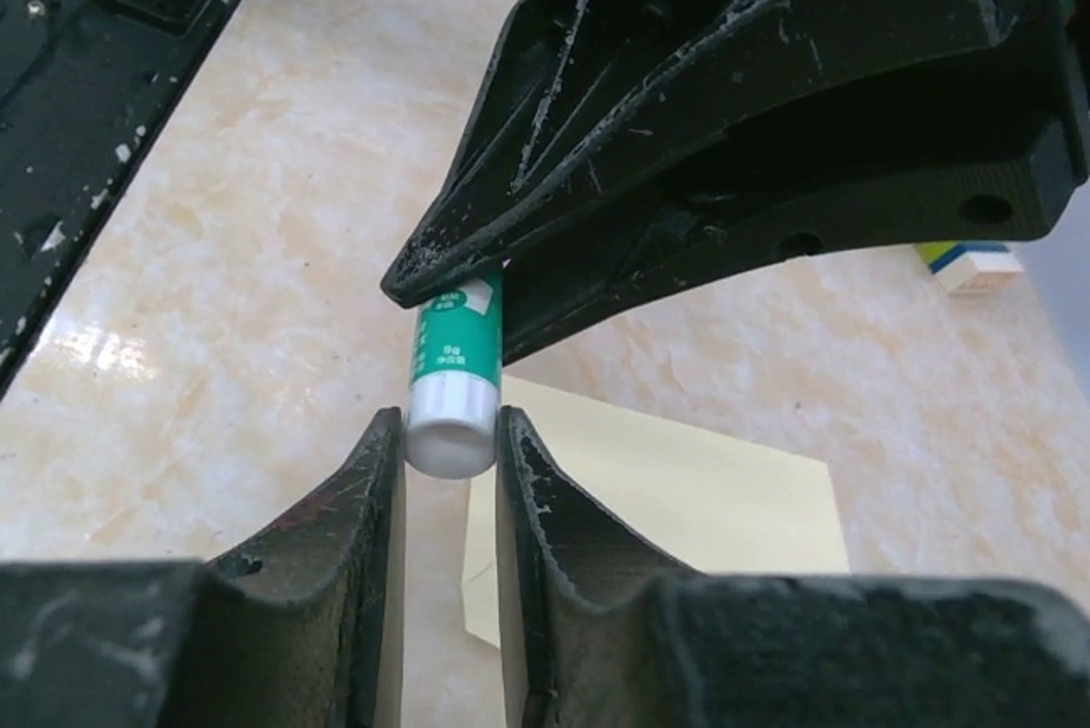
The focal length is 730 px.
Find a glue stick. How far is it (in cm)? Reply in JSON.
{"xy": [452, 409], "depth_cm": 13.7}
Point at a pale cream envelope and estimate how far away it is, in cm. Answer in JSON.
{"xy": [729, 500], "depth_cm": 38.5}
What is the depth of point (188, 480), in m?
0.289
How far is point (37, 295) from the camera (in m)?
0.304
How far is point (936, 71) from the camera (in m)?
0.121
